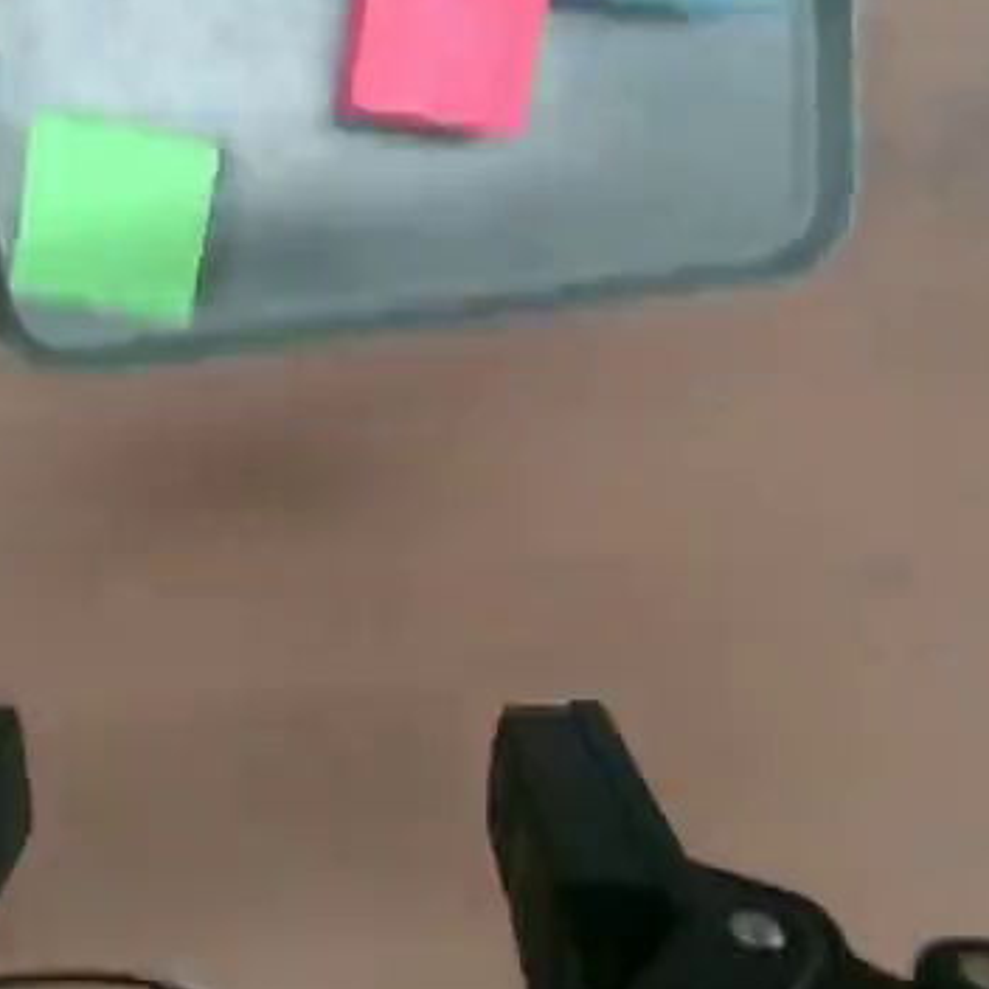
Is the green square foam block at pixel x=113, y=226 small enough across to fit a 0.03 meters opening? Return a boolean. -> false
Taking depth into account, what's the distance between the green square foam block at pixel x=113, y=226 and the red foam block at pixel x=450, y=9? -> 0.131 meters
